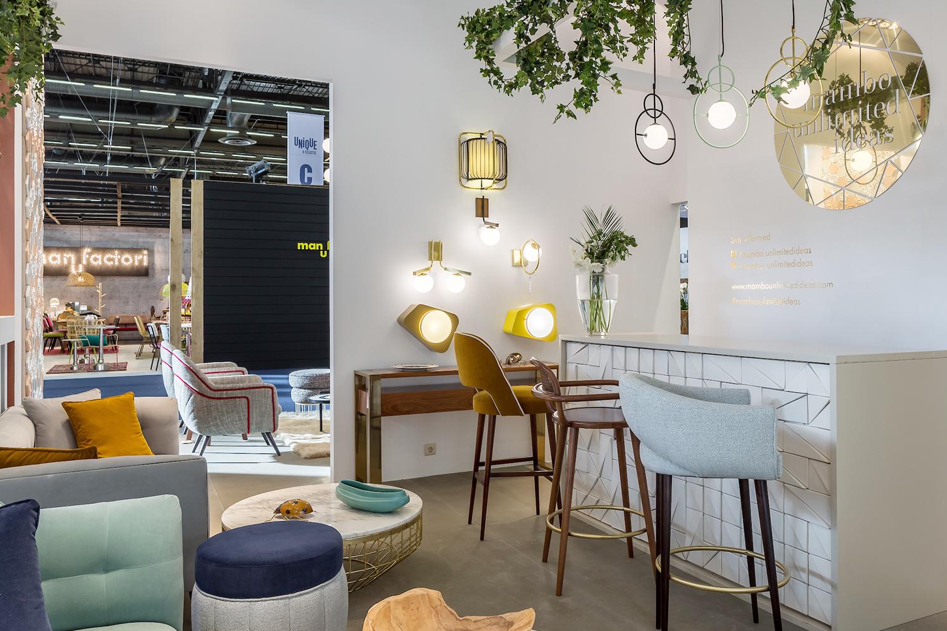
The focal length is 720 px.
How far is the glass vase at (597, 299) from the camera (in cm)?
418.4
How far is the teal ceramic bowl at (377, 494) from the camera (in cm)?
326.4
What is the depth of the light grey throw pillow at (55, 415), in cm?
348.2
